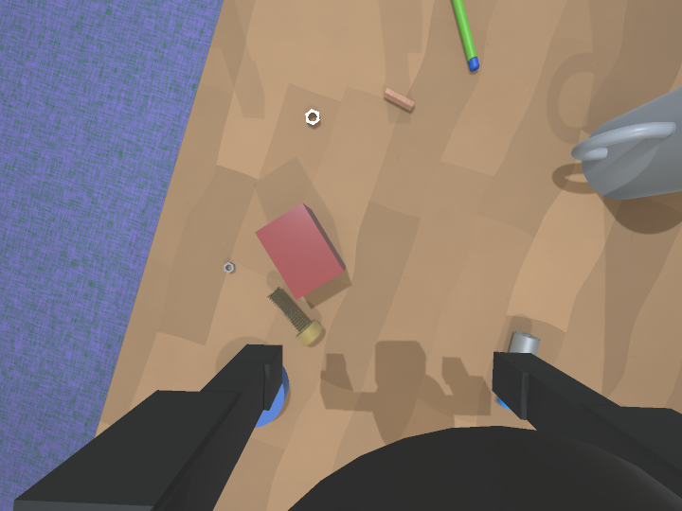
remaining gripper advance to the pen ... 14.6 cm
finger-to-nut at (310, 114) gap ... 24.3 cm
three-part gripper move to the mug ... right 20.4 cm, up 11.9 cm and forward 10.1 cm
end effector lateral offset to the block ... left 5.6 cm
